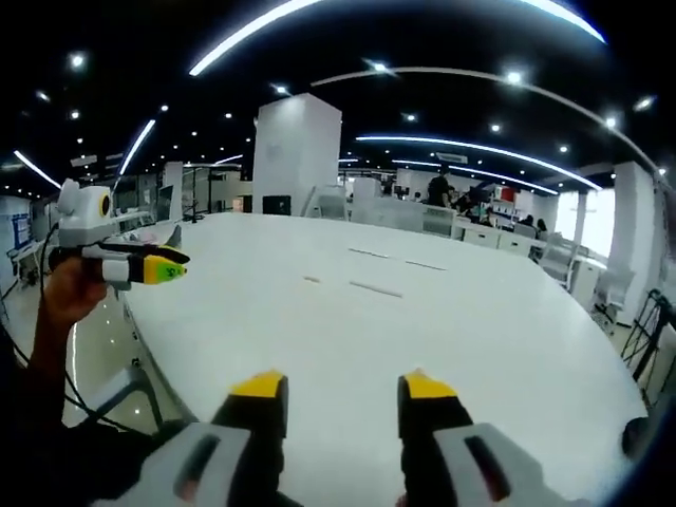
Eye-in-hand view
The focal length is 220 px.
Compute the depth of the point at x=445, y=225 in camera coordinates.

roughly 2072 mm

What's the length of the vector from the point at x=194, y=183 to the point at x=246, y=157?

roughly 2804 mm

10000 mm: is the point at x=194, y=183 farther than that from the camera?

no

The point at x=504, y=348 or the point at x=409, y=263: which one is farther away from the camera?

the point at x=409, y=263

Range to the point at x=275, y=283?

roughly 415 mm

